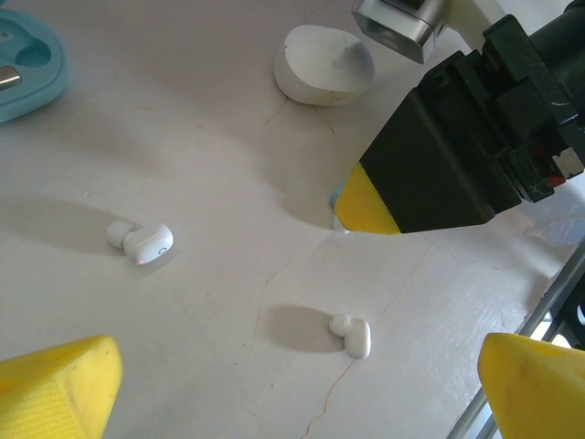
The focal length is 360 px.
If you pull the earbud located at (144, 242) toward the centre of the photo, on which side of it are you, left or right?
(A) left
(B) right
(B) right

Someone sees this photo reflected in a mirror. Which half, left or right, should they look at to find the earbud located at (144, 242)?
(A) right
(B) left
(A) right

